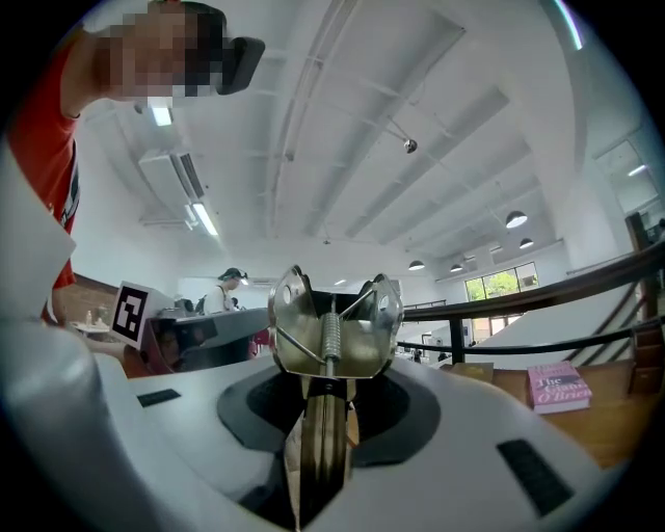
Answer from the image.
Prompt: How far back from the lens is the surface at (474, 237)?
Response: about 5.09 meters

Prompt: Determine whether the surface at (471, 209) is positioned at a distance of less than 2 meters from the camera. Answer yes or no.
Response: no

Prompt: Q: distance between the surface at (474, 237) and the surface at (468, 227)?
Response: about 1.01 meters

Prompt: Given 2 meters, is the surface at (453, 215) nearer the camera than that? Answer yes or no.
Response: no

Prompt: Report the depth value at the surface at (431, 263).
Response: about 6.69 meters

